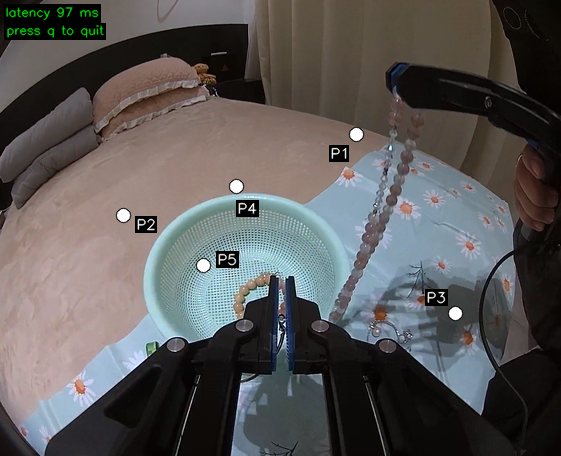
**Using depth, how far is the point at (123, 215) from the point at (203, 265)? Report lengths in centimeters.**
24.7

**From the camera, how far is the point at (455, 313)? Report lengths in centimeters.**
22.5

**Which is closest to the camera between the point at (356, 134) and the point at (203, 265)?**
point at (203, 265)

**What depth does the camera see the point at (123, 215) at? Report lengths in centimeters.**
37.1

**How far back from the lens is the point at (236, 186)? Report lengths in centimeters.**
42.6

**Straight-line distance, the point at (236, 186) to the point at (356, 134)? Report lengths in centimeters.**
48.1

